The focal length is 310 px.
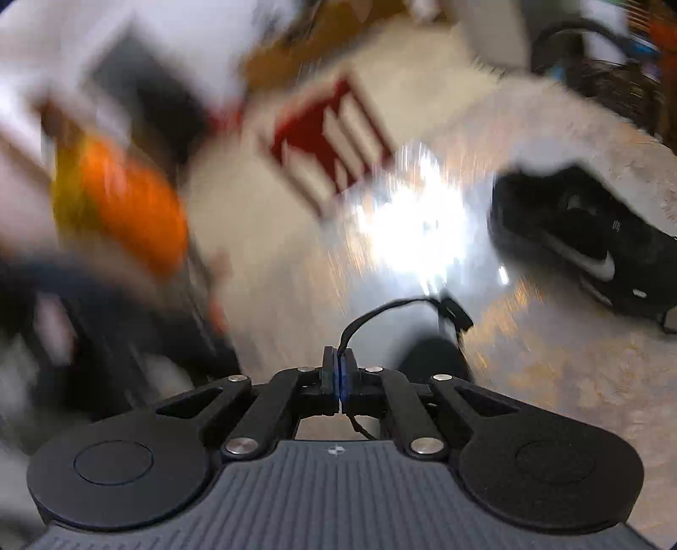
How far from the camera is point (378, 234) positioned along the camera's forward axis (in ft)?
1.515

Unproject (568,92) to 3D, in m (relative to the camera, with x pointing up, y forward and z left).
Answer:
(0.348, 0.398, -0.440)

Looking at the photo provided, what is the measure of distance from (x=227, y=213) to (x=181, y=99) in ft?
6.516

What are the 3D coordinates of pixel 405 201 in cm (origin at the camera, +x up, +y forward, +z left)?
(11.4, 46.7, -10.5)

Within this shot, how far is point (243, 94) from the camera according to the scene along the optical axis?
3.336m

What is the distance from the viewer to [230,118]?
3282mm

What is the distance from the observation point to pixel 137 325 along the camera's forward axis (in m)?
0.219

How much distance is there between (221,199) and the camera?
7.925 ft

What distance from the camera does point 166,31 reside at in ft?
7.712

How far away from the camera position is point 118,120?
2561mm

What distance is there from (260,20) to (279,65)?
2.129 feet

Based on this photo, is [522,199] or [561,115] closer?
[522,199]

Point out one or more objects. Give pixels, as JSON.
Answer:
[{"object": "black lace", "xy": [381, 307]}]

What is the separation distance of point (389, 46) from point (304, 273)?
307.6cm

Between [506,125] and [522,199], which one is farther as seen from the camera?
[506,125]

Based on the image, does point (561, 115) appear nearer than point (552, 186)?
No

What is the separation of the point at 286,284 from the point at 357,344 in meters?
0.171

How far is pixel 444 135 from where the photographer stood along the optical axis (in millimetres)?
494
